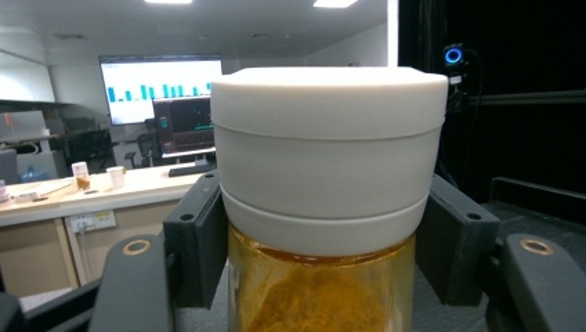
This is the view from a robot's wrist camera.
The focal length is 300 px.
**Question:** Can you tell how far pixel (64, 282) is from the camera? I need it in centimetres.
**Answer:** Roughly 126.8 cm

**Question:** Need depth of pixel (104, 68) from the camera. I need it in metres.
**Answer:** Roughly 3.462 m

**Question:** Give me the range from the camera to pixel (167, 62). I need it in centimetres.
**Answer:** Roughly 352.2 cm

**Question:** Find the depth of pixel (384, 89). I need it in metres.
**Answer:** Roughly 0.051 m

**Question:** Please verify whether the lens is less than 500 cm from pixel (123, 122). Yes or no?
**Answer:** Yes

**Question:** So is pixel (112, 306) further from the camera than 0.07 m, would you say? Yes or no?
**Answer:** No

